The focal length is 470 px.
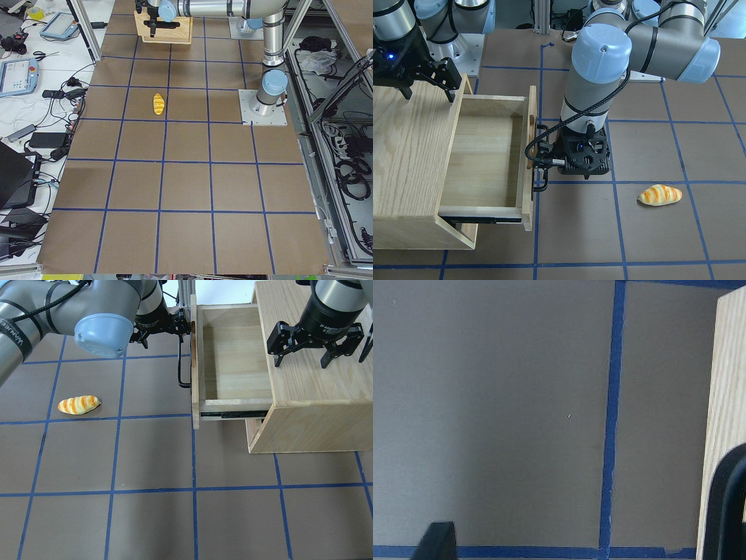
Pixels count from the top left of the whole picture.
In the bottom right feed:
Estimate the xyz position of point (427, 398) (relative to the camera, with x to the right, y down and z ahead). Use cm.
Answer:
(-10.7, -1.7, 38.2)

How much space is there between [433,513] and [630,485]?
0.547 ft

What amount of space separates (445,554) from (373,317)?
0.294m

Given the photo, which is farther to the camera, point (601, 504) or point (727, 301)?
point (601, 504)

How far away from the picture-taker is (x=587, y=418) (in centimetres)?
39.6

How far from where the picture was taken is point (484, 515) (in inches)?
15.44

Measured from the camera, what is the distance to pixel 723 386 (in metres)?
0.246

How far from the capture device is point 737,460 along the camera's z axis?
0.497 feet

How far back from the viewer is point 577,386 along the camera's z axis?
39.3 centimetres

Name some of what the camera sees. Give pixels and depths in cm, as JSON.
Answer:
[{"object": "bar", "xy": [725, 552], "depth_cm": 14.3}]

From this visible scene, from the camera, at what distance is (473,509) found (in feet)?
1.283

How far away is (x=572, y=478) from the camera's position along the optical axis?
39.7cm

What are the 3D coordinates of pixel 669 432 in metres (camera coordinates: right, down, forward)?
(0.095, 0.010, 0.404)

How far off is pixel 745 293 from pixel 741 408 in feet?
0.194

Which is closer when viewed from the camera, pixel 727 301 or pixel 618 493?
pixel 727 301

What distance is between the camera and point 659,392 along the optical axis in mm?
400

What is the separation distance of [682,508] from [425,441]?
0.226 metres
